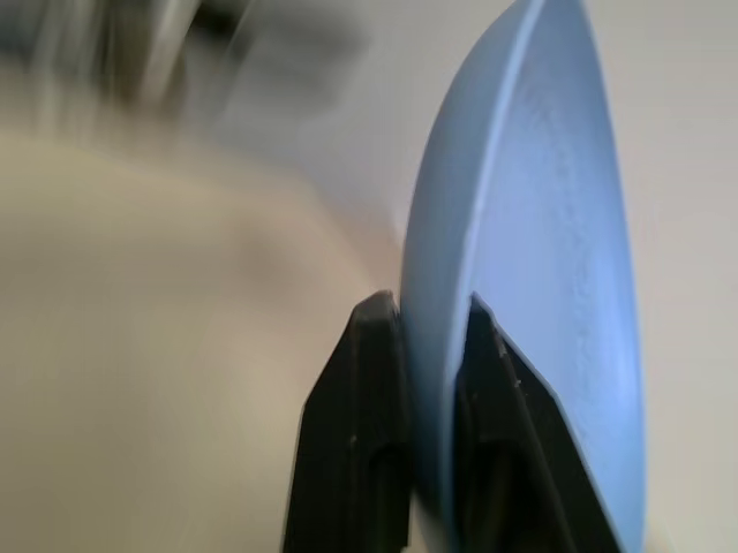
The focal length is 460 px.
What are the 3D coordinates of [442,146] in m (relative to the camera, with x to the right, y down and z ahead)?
(0.014, -0.022, 0.078)

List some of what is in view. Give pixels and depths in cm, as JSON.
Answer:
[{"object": "blue plate", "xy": [542, 254], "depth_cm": 16.8}]

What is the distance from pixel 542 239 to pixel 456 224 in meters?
0.112

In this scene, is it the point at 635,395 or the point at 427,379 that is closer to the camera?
the point at 427,379

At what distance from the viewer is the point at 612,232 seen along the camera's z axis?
0.692ft

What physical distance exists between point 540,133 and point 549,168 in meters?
0.016

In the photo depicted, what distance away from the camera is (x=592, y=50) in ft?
0.517

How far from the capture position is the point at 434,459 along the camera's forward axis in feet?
0.212

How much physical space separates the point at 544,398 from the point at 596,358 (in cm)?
16.7

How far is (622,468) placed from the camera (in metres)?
0.205

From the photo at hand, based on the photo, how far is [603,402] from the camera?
0.207m

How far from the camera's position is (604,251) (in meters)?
0.209

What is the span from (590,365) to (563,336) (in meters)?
0.031

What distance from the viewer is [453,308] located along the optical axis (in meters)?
0.066

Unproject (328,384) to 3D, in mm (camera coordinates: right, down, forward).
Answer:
(-5, 15, 63)

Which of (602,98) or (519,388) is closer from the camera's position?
(519,388)

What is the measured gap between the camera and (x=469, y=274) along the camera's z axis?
0.220 ft

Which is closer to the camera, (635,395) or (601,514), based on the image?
(601,514)
